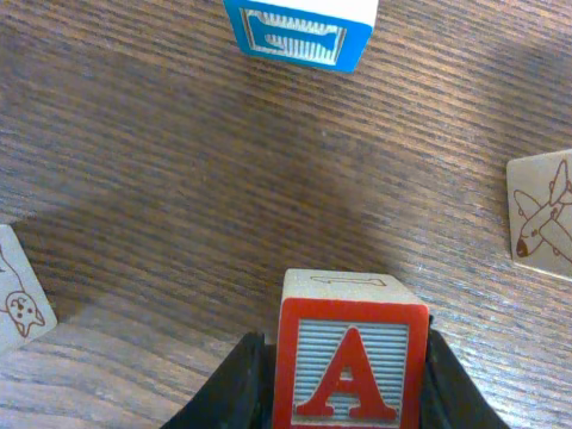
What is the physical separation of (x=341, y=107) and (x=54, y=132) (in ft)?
0.264

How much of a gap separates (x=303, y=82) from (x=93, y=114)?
5.9cm

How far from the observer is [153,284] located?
113 mm

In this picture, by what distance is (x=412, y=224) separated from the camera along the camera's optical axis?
11.1 cm

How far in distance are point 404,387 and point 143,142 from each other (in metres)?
0.091

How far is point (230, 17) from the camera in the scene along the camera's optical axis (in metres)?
0.089

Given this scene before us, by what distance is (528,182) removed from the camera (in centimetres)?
9.6

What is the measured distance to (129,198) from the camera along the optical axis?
0.368 ft

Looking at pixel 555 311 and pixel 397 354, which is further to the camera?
pixel 555 311

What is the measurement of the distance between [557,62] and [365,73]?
59 millimetres

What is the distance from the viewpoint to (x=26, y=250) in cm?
11.3

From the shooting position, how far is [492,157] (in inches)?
4.33

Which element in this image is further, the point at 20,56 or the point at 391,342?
the point at 20,56

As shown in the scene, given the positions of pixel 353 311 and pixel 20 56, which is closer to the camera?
pixel 353 311

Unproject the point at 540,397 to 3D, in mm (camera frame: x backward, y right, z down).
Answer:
(-112, 78, 56)

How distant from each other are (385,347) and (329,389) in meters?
0.014

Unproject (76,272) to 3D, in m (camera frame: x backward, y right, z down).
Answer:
(-0.113, -0.058, 0.016)

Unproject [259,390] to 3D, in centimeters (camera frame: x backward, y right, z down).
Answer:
(-7.7, -0.5, 3.5)

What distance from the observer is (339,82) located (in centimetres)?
11.0

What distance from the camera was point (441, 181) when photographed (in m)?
0.111
